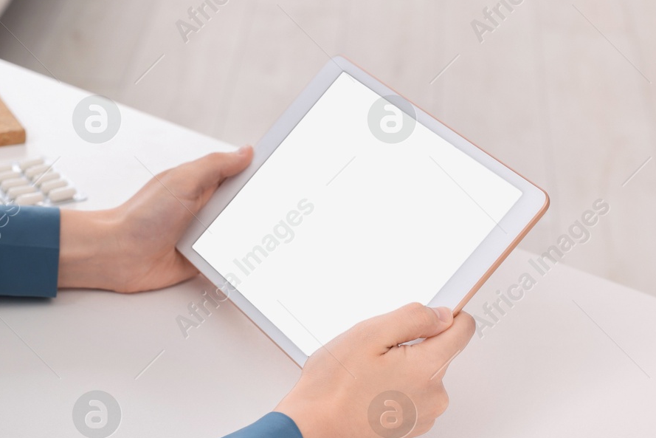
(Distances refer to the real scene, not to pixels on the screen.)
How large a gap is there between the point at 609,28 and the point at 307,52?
0.95m

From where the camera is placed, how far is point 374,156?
0.92m

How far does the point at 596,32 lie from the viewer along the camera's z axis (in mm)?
3109

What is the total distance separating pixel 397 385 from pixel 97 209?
421 mm

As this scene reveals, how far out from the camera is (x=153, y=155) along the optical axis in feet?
3.76

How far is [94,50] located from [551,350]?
6.87 ft

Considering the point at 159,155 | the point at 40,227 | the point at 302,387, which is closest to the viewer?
the point at 302,387

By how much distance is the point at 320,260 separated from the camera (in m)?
0.90

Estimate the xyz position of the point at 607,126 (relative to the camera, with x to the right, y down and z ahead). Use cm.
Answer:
(72, -24, 267)

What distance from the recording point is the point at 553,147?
8.45ft

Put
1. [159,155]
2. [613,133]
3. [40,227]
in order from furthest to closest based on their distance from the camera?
[613,133] → [159,155] → [40,227]

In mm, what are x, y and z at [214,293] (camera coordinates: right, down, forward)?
(-112, 73, 982)

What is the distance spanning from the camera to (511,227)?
0.84 metres

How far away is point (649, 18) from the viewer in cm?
324

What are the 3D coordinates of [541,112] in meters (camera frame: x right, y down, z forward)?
(0.56, -0.28, 2.70)

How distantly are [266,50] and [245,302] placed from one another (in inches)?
79.3

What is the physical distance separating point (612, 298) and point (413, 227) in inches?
10.6

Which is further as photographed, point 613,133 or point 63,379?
point 613,133

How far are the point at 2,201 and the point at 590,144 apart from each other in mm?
1854

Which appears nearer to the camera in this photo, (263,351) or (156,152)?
(263,351)

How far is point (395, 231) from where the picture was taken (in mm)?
881

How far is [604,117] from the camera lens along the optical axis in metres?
2.71

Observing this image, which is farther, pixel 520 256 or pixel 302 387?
pixel 520 256
